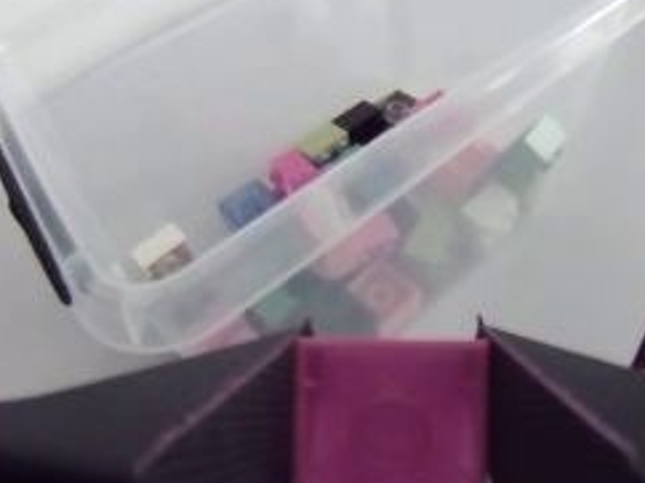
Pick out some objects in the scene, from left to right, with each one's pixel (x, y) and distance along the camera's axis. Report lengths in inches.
- blue cube: [251, 201]; 14.5 in
- green cube: [321, 145]; 15.2 in
- green cube: [334, 313]; 9.8 in
- green cube: [430, 241]; 11.1 in
- green cube: [518, 169]; 12.0 in

